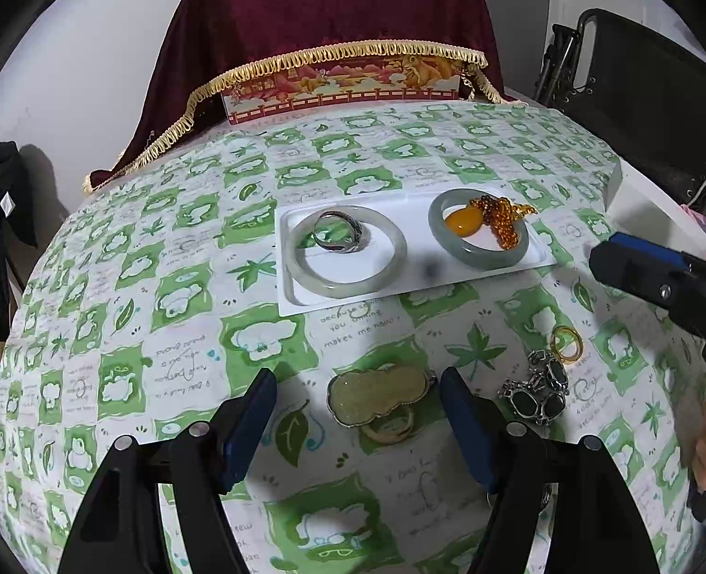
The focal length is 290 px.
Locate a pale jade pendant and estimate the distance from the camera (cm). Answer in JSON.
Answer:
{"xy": [379, 392], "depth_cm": 11.7}

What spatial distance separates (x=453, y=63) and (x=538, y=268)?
1.378 ft

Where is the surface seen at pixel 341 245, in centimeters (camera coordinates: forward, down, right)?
(16.4, -2.4, -0.7)

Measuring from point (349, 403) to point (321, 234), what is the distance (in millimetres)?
105

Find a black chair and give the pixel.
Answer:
[645,100]

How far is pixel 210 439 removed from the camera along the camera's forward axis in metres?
0.068

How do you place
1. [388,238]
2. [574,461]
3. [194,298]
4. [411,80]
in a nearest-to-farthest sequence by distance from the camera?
1. [574,461]
2. [194,298]
3. [388,238]
4. [411,80]

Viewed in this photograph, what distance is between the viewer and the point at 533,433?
0.212 ft

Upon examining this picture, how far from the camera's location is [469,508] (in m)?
0.081

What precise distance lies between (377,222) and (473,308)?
79mm

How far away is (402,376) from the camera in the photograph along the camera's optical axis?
12.1cm

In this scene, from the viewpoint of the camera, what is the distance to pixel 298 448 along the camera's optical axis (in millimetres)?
102

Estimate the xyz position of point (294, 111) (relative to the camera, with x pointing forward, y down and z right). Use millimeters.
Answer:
(383, -277, -93)

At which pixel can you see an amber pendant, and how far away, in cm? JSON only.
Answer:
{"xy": [462, 223], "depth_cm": 16.7}

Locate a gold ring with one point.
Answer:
[388,431]

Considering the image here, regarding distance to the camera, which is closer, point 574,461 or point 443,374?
point 574,461

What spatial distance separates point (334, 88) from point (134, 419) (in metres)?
0.474

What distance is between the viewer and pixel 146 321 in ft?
0.459

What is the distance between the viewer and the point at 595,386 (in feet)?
0.342

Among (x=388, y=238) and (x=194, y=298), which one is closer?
(x=194, y=298)

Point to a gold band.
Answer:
(566,344)

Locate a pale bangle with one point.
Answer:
[354,292]

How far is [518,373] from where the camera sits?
0.117 metres
